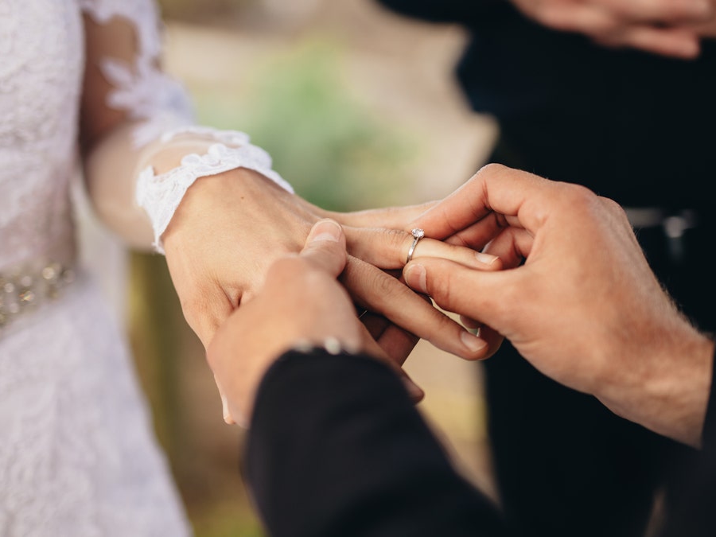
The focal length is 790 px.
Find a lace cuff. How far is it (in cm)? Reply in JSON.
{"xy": [196, 168], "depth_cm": 37.9}
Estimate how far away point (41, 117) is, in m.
0.37
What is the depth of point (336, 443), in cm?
25.3
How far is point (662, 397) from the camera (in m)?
0.33
